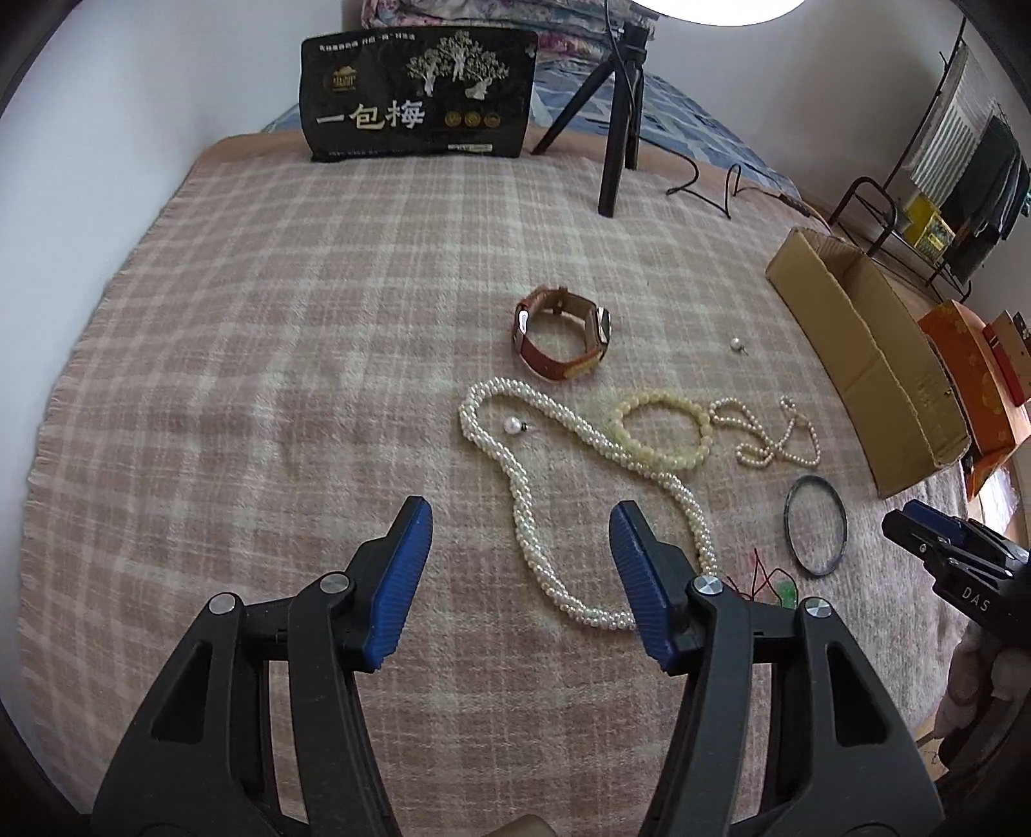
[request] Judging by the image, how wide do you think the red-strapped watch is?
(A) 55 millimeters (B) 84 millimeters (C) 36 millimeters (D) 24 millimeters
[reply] A
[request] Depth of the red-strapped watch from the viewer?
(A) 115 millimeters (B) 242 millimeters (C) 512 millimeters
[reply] B
